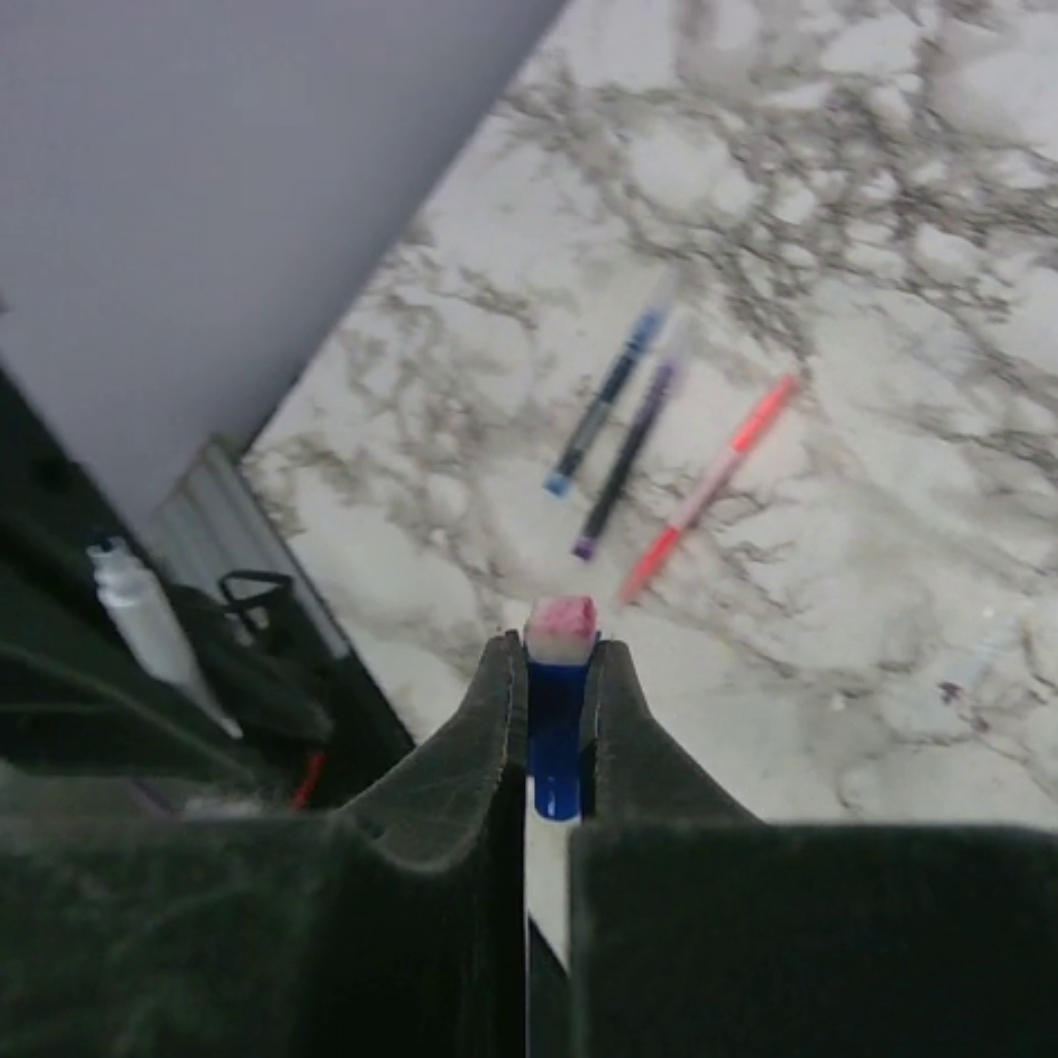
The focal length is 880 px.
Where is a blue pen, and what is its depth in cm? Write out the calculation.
Location: (659, 308)
Edge pixels: (552, 490), (679, 273)
Apparent span = √((679 - 552)² + (490 - 273)²) = 251 px
Real span ≈ 14.2 cm
Distance = focal length · real span / apparent span = 880 · 14.2 / 251 = 49.8 cm
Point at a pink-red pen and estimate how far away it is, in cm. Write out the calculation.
Location: (764, 414)
Edge pixels: (623, 598), (792, 376)
Apparent span = √((792 - 623)² + (598 - 376)²) = 279 px
Real span ≈ 13.8 cm
Distance = focal length · real span / apparent span = 880 · 13.8 / 279 = 43.5 cm
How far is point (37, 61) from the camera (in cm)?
52.0
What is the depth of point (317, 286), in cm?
69.6
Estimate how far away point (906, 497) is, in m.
0.38
